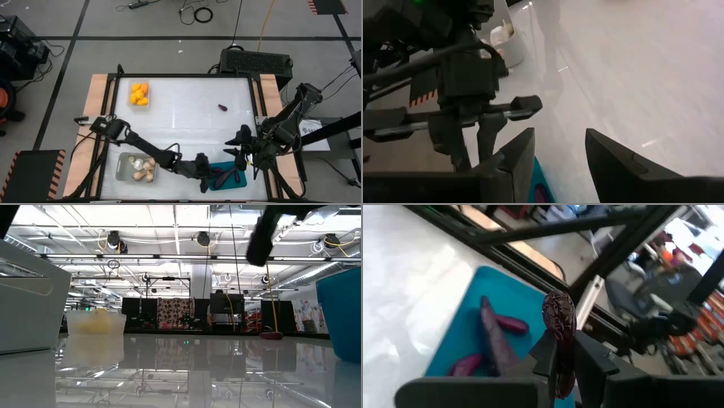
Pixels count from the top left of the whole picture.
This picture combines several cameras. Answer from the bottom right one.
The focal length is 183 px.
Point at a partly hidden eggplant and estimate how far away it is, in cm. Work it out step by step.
Pixel: (559, 315)
Edges: (555, 290), (571, 389)
Apparent size = √((571 − 555)² + (389 − 290)²) = 100 px
Physical size ≈ 5.6 cm
Distance from the camera = focal length × physical size ÷ apparent size = 183 × 5.6 ÷ 100 = 10.2 cm
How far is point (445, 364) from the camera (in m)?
0.192
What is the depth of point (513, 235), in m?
0.330
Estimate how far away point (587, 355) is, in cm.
7.3
